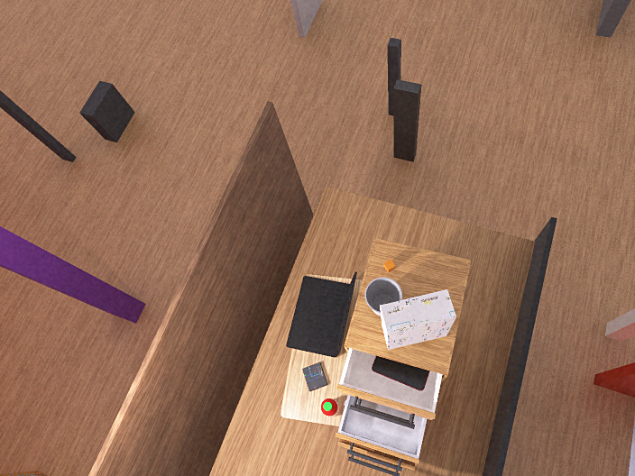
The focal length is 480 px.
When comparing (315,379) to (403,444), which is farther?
(315,379)

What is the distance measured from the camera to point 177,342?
61.31 inches

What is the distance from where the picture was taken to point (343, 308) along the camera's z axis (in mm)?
1946

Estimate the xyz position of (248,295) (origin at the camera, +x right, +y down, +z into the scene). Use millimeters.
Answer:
(-290, 242, 2033)

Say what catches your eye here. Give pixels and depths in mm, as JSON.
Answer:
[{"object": "bottle", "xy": [330, 407], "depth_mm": 1685}, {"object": "box", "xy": [417, 319], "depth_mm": 1014}, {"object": "cup", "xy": [381, 293], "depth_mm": 1258}]

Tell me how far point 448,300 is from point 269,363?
1081mm

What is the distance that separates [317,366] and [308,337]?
122mm

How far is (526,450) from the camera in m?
2.484

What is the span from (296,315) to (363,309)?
747mm

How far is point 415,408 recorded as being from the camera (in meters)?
1.155

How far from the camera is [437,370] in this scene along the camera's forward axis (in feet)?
3.848

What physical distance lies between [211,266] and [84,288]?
1244 millimetres

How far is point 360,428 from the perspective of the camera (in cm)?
152.1

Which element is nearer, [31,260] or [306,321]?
[306,321]

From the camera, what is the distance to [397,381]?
1302 millimetres

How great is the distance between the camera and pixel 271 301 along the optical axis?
7.669ft

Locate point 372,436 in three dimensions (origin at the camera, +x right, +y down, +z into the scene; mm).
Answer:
(174, 623, 1506)

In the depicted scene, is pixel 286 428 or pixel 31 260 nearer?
pixel 286 428
